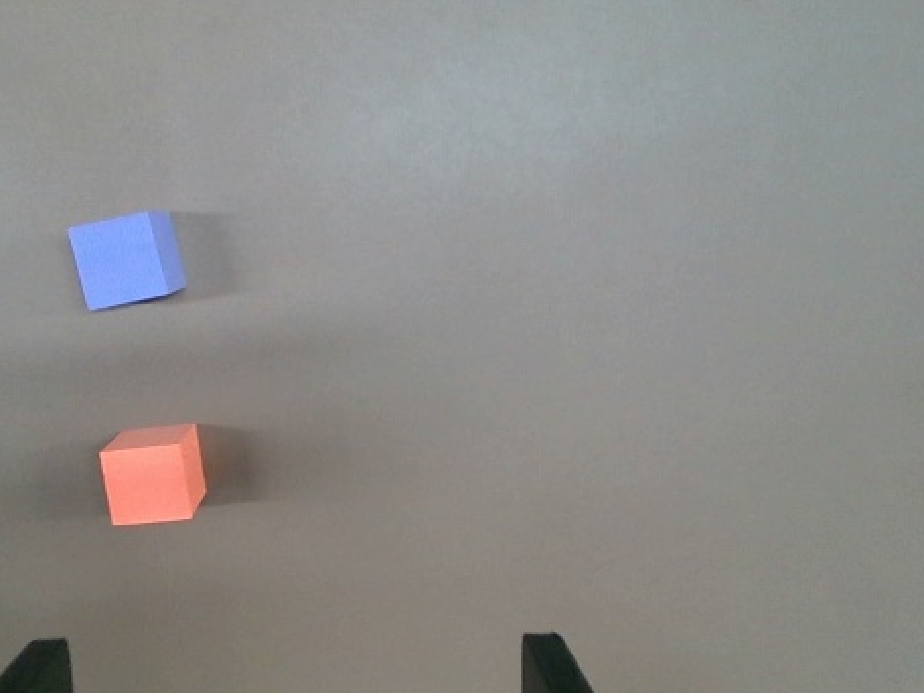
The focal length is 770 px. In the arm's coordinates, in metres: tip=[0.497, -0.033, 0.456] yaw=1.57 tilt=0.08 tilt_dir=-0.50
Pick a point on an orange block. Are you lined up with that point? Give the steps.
Orange block: at (153, 466)
Going straight down, the gripper lands at: (351, 339)
Gap right in the image ~ -0.148 m
Gap up in the image ~ -0.087 m
Image right, in the arm's axes = (cos(yaw), sin(yaw)) = (cos(1.57), sin(1.57)) = (0.001, 1.000)
Image up, in the arm's axes = (-sin(yaw), cos(yaw)) = (-1.000, 0.001)
Move = gap right * image right + gap up * image up = -0.148 * (0.001, 1.000) + (-0.087) * (-1.000, 0.001) = (0.087, -0.148) m
Target = tip + move = (0.497, -0.033) + (0.087, -0.148) = (0.584, -0.181) m
Distance to move = sqrt(0.087**2 + (-0.148)**2) = 0.172 m
Lined up (within 0.02 m)? 0.172 >= 0.02, so no
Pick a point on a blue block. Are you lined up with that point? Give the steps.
Blue block: at (127, 257)
Going straight down, the gripper lands at: (351, 339)
Gap right in the image ~ -0.156 m
Gap up in the image ~ 0.069 m
Image right, in the arm's axes = (cos(yaw), sin(yaw)) = (cos(1.57), sin(1.57)) = (0.001, 1.000)
Image up, in the arm's axes = (-sin(yaw), cos(yaw)) = (-1.000, 0.001)
Move = gap right * image right + gap up * image up = -0.156 * (0.001, 1.000) + 0.069 * (-1.000, 0.001) = (-0.069, -0.156) m
Target = tip + move = (0.497, -0.033) + (-0.069, -0.156) = (0.428, -0.189) m
Distance to move = sqrt((-0.069)**2 + (-0.156)**2) = 0.171 m
Lined up (within 0.02 m)? 0.171 >= 0.02, so no
